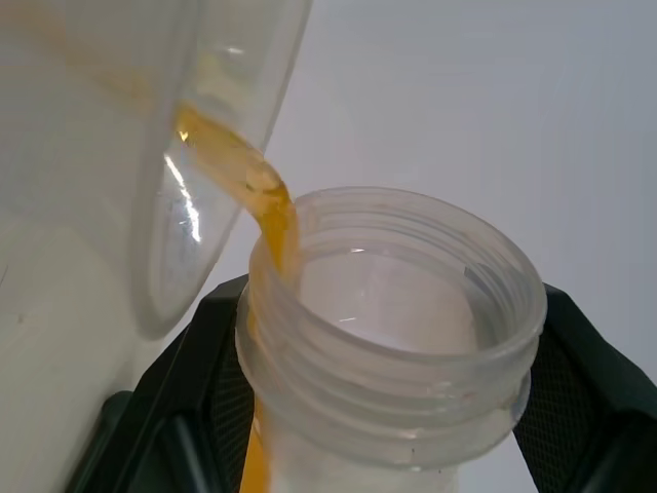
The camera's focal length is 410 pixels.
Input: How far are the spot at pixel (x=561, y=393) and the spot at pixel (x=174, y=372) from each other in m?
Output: around 0.065 metres
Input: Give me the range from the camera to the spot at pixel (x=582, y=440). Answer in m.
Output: around 0.065 metres
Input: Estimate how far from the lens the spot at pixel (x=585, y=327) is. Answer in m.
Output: around 0.072 metres
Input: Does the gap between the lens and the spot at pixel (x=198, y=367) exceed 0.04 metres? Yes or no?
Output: yes
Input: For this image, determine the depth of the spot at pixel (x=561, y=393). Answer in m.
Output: around 0.069 metres
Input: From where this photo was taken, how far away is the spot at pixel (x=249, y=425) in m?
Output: around 0.074 metres
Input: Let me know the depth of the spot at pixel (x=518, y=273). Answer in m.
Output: around 0.077 metres
